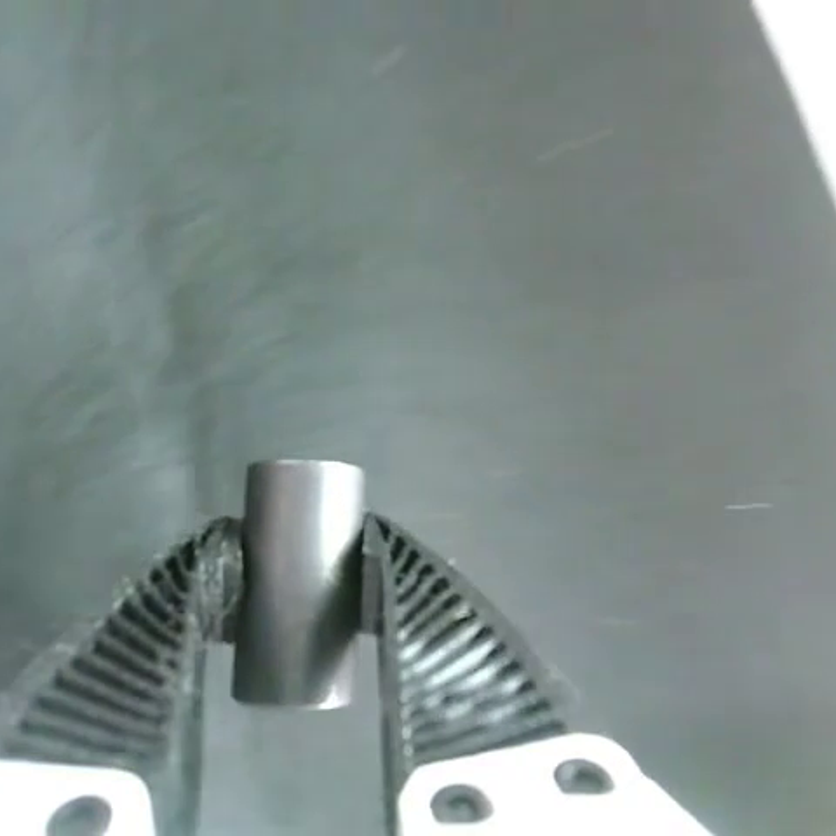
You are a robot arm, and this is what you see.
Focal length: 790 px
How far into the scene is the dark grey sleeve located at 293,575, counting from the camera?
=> Roughly 12.3 centimeters from the viewpoint.
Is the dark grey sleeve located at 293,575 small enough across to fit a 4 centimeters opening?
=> Yes.
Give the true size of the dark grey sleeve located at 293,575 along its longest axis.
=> 3.7 centimeters.
